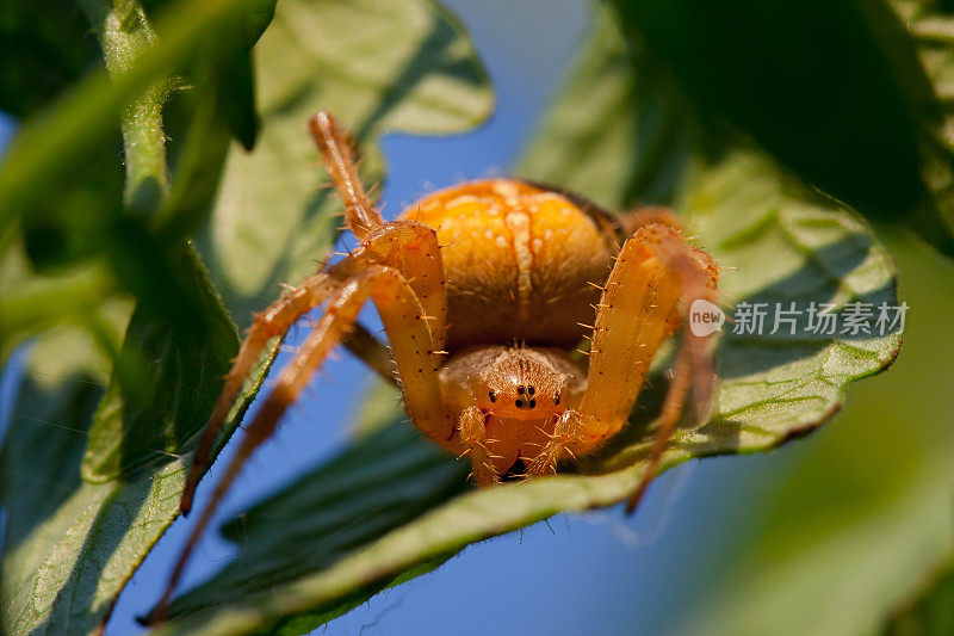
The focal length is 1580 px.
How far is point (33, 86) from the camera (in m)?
0.06
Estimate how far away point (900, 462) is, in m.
0.09
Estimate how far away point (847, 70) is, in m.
0.06
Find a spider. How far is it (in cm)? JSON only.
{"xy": [488, 322], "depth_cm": 7.2}
